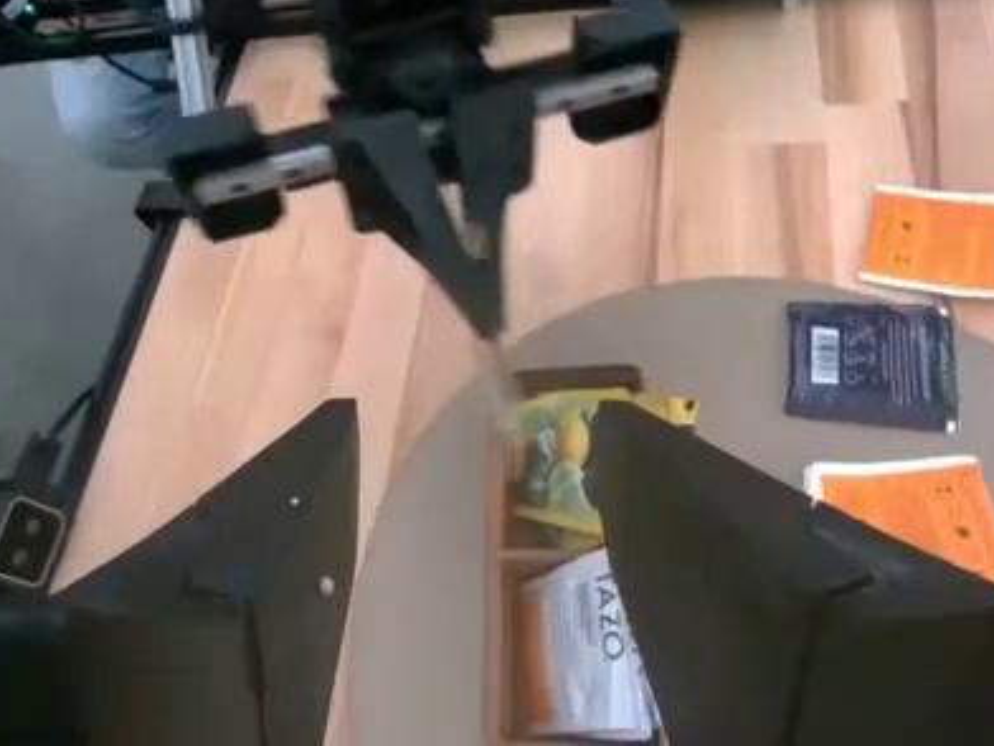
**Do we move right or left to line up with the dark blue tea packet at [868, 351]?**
right

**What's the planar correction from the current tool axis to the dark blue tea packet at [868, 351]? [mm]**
220 millimetres to the right / 115 millimetres down

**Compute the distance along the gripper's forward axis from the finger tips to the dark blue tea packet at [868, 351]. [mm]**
about 278 millimetres

